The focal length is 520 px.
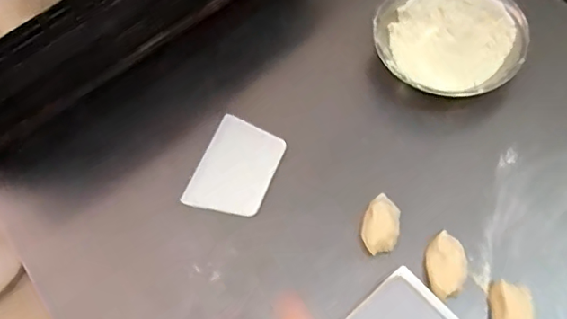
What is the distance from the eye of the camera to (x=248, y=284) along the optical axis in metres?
0.591

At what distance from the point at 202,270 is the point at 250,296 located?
0.065m

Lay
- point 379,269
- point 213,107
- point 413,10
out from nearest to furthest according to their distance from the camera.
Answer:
point 379,269, point 413,10, point 213,107

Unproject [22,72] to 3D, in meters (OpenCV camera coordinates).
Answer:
(-0.294, -0.098, 0.590)

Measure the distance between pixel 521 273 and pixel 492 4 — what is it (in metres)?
0.339

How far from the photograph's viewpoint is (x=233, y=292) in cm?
59.2

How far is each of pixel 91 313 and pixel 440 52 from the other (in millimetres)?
545

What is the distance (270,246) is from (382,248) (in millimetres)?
127

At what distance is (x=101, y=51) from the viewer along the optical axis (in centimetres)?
65.6

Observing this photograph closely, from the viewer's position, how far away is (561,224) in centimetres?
60.3

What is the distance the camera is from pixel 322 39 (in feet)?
3.223

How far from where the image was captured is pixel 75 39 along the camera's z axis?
606mm

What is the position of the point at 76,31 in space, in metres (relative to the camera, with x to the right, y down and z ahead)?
(-0.236, -0.146, 0.598)

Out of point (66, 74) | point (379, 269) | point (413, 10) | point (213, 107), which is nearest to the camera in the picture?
point (379, 269)

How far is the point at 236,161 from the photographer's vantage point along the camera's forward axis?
2.148 feet

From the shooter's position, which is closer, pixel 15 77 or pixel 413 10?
pixel 15 77

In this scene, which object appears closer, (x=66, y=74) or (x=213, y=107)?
(x=66, y=74)

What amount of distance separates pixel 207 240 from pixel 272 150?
0.136 m

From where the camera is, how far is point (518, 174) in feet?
2.070

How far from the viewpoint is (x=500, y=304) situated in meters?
0.539

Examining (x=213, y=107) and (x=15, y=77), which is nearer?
(x=15, y=77)

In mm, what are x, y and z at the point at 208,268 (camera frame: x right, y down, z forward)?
(-87, 125, 606)

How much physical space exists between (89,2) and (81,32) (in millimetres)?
44
